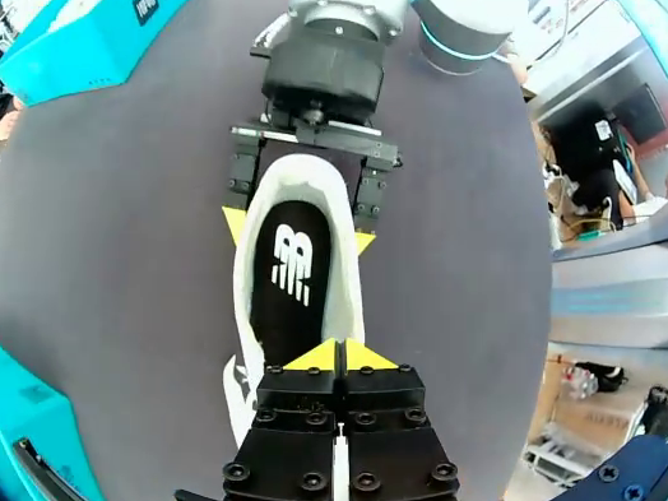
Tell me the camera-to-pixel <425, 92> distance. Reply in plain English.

Pixel <425, 92> sits about 30.4 centimetres away.

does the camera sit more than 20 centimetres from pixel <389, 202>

Yes

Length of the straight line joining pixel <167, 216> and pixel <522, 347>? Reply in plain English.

Approximately 45.0 centimetres.

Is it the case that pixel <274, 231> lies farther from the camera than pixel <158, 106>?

No

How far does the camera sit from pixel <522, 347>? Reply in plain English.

It's about 28.2 centimetres away.

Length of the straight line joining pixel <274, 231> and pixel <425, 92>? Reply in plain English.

They're about 27.9 centimetres apart.

